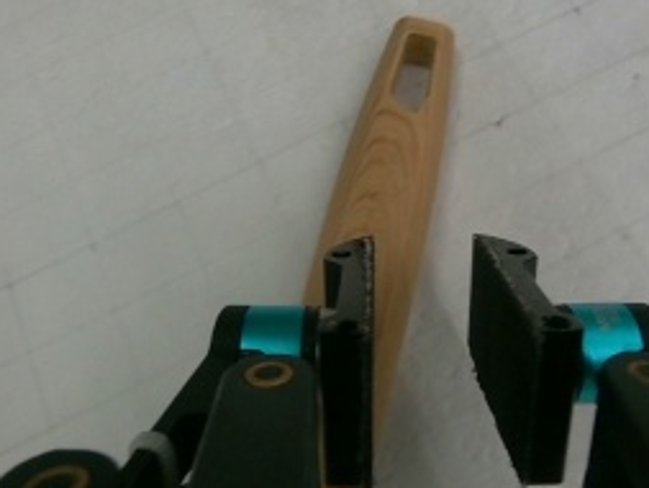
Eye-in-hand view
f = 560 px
depth from camera for the spot at <647, 57>
(in centimeters)
Roughly 13.9 cm.
Of the spot at <429, 317> and the spot at <19, 240>, which lies nearer to the camera?
The spot at <429, 317>.
Work out how far the spot at <432, 473> is from the camera's viewpoint. (in centimeters)
Roughly 11.6 cm.
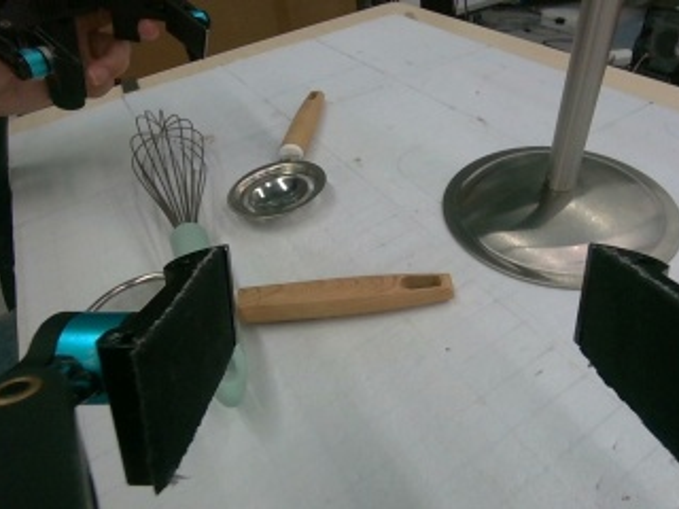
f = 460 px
depth from camera for the spot at <516, 380>
(in centimeters)
Roughly 21.2 cm.
Of the spot at <506, 168> and the spot at <315, 412>, which lies nearer to the camera?
The spot at <315, 412>.
Work out how far the spot at <315, 399> is from the camera's viewpoint. (in centimeters)
Roughly 22.2 cm.
